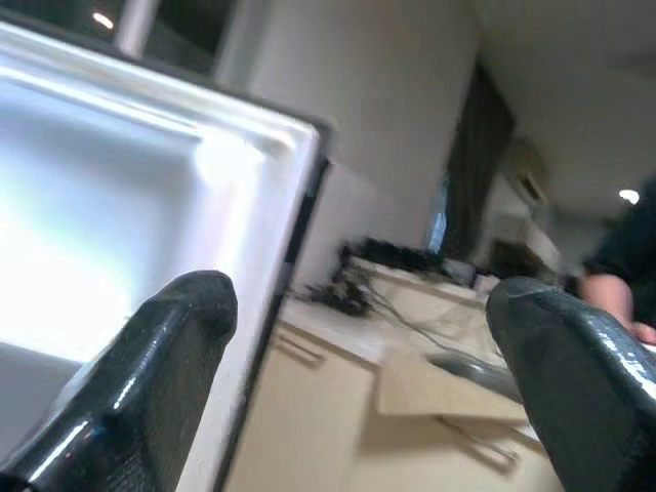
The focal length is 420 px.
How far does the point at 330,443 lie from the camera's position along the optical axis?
2.997ft

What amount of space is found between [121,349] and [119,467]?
0.055ft

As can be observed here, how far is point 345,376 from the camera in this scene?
36.33 inches

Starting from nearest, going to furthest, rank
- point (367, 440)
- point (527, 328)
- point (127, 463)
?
point (127, 463)
point (527, 328)
point (367, 440)

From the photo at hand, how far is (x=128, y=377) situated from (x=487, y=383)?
94.6cm

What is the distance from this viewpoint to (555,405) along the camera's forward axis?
0.249 feet

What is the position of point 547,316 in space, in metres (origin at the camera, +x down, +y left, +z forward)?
(0.013, -0.041, 0.079)

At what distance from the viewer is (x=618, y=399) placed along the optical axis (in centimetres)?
6.2

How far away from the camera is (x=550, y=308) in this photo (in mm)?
79

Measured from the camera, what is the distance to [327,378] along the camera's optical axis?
93.9cm

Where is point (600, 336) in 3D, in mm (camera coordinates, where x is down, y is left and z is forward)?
(15, -44, 68)

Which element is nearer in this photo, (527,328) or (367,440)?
(527,328)

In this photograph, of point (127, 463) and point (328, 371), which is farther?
point (328, 371)

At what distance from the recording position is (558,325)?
0.249ft

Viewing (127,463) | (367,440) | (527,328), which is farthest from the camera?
(367,440)

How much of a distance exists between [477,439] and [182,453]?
899 mm

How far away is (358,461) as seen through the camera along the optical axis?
891 mm

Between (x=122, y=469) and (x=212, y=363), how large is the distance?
36 mm

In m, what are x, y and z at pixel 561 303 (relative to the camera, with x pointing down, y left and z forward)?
(0.011, -0.043, 0.078)

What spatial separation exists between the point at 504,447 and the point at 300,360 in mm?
460

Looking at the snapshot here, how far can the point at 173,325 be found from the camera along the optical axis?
0.068 meters

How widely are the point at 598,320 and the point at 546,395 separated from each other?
18 millimetres
